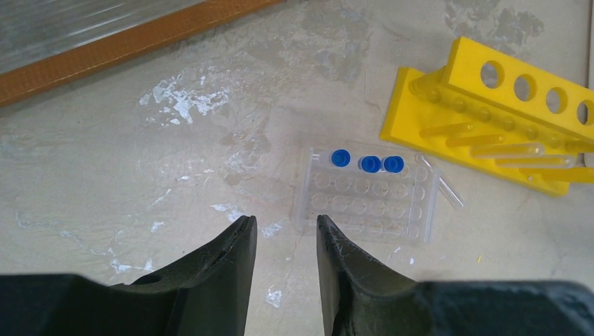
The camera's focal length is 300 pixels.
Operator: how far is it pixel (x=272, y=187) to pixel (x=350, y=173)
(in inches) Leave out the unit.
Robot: 3.2
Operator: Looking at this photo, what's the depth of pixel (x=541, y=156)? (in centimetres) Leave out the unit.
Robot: 27.2
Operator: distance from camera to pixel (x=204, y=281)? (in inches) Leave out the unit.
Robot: 2.8
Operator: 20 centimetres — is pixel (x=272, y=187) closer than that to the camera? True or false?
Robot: false
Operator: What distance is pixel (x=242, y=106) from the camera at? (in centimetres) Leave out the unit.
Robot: 28.9
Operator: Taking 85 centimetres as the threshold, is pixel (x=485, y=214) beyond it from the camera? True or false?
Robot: false
